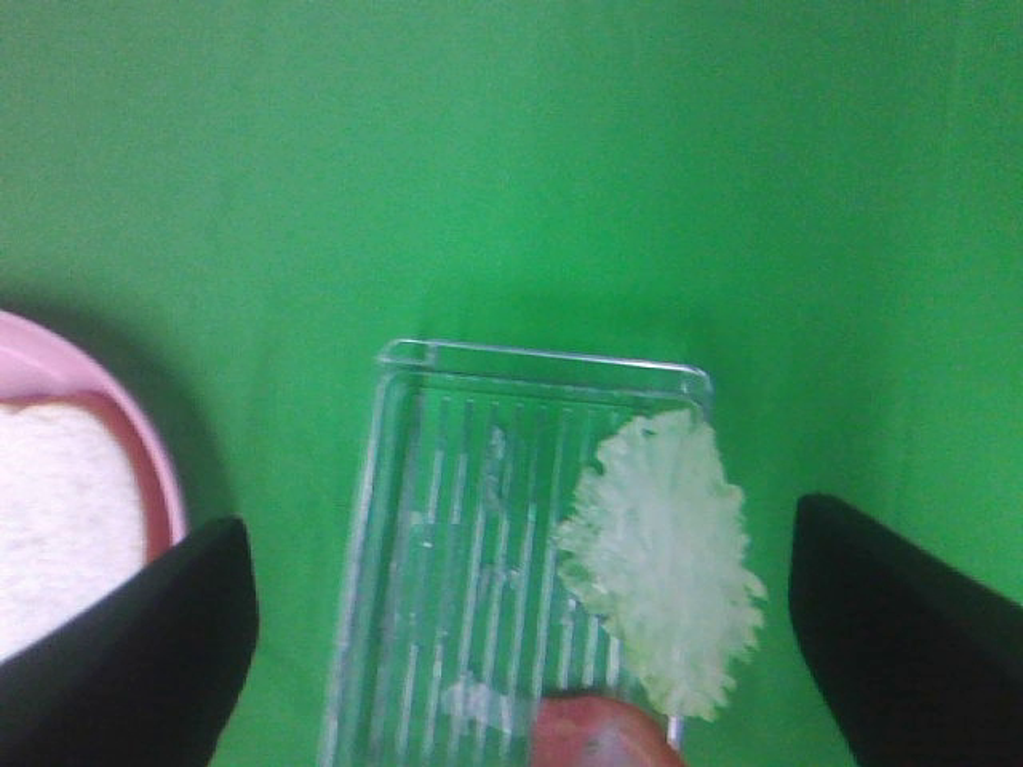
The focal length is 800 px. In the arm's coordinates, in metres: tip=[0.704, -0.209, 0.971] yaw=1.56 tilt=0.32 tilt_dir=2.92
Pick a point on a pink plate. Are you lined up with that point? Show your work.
Pink plate: pixel (43, 366)
Going straight down, the gripper lands at: (461, 396)
Offset right in the image ~ -0.168 m
Offset up in the image ~ 0.013 m
Image right, in the arm's axes = (cos(yaw), sin(yaw)) = (cos(1.56), sin(1.56)) = (0.011, 1.000)
Image up, in the arm's axes = (-sin(yaw), cos(yaw)) = (-1.000, 0.011)
Move = offset right * image right + offset up * image up = -0.168 * (0.011, 1.000) + 0.013 * (-1.000, 0.011) = (-0.015, -0.168) m
New position = tip + move = (0.704, -0.209) + (-0.015, -0.168) = (0.689, -0.377) m
Length of the move = sqrt((-0.015)**2 + (-0.168)**2) = 0.169 m
Lined up (within 0.02 m)? 0.169 >= 0.02, so no
